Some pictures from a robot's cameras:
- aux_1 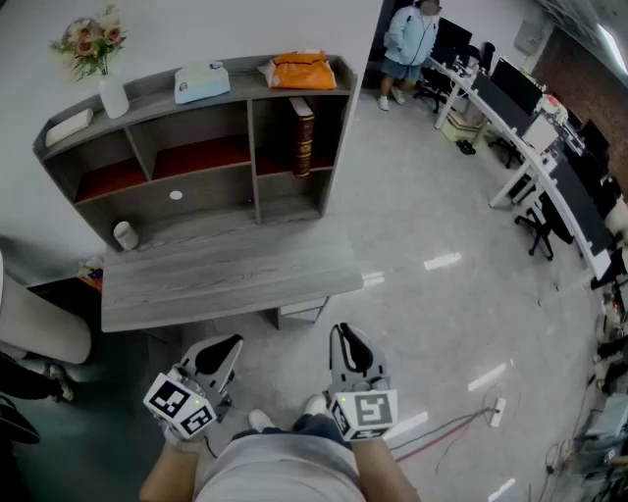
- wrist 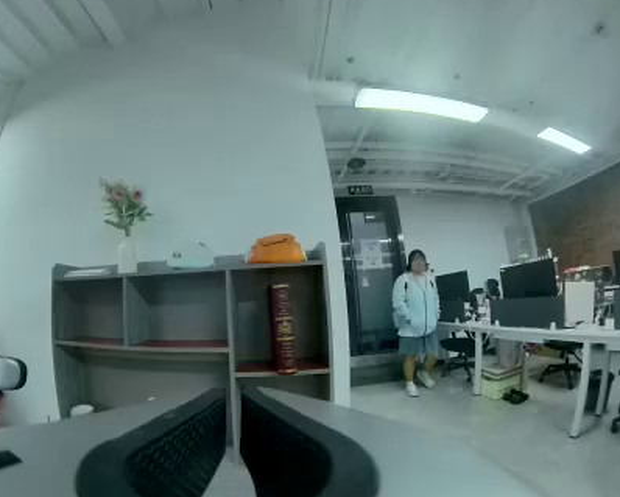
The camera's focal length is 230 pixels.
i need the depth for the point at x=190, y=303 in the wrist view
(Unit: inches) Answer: 26.1 inches.
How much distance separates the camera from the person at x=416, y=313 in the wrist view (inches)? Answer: 102.7 inches.
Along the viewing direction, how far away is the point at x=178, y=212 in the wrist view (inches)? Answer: 28.6 inches.
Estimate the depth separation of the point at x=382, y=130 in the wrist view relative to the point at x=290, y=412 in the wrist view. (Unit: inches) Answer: 97.7 inches.
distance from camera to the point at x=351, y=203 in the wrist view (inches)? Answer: 158.5 inches.
